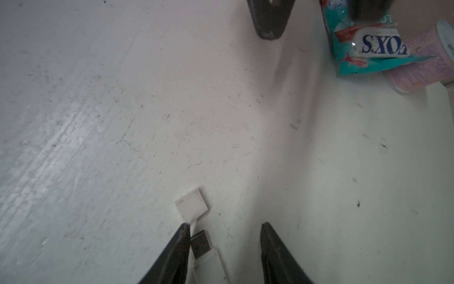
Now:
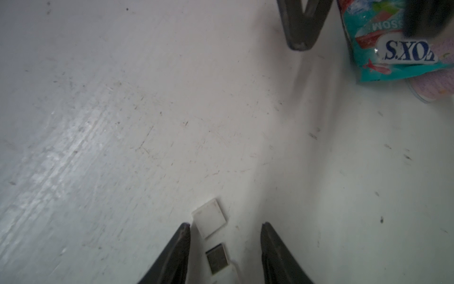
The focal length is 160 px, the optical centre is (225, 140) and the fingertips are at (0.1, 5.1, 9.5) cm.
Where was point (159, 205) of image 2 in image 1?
[142, 195]
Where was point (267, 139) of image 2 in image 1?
[249, 130]
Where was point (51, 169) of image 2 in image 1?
[29, 163]
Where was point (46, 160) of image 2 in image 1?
[23, 154]
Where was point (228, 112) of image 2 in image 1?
[210, 104]
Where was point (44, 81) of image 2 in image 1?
[18, 75]
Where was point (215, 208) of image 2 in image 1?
[197, 196]
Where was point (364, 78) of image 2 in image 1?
[342, 71]
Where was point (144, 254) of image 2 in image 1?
[128, 243]
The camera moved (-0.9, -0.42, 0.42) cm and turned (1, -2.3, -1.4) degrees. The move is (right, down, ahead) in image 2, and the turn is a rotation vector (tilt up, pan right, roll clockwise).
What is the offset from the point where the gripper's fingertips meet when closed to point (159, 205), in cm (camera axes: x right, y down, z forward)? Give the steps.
Match in image 1: (142, 195)
Lens distortion: small
Corrected for the turn = (142, 195) rotated by (-1, 2.3, 1.4) degrees = (148, 195)
Disparity in x = 148 - 159 = -11 px
Pixels from centre = 148 - 225 = -77 px
Depth = (focal length × move right - pixels from centre × move ahead) / disparity = (160 × (-0.9) - (-77) × 0.42) / (-11) = (-144 - (-32.34)) / (-11) = -111.66 / (-11) = 10.2 cm
Right of the camera ≈ -4.2 cm
Down from the camera ≈ 3.8 cm
Offset = (right, down, depth) - fingertips = (-4.2, 3.8, 10.2) - (0.1, 5.1, 9.5) = (-4.3, -1.3, 0.7) cm
If I closed now, would that point be between the fingertips? maybe
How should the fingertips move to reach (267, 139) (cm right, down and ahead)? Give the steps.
Match in image 1: (249, 130)
Lens distortion: small
Corrected for the turn = (249, 130) rotated by (-1, 2.3, 1.4) degrees = (256, 133)
Disparity in x = 256 - 267 = -11 px
Pixels from centre = 256 - 225 = 31 px
Depth = (focal length × move right - pixels from centre × move ahead) / disparity = (160 × (-0.9) - 31 × 0.42) / (-11) = (-144 - 13.02) / (-11) = -157.02 / (-11) = 14.3 cm
Right of the camera = (x - centre x) × depth / focal length = (267 - 225) × 14.3 / 160 = 3.8 cm
Down from the camera = (y - centre y) × depth / focal length = (139 - 140) × 14.3 / 160 = -0.1 cm
Offset = (right, down, depth) - fingertips = (3.8, -0.1, 14.3) - (0.1, 5.1, 9.5) = (3.7, -5.2, 4.8) cm
If I closed now, would that point be between the fingertips? no
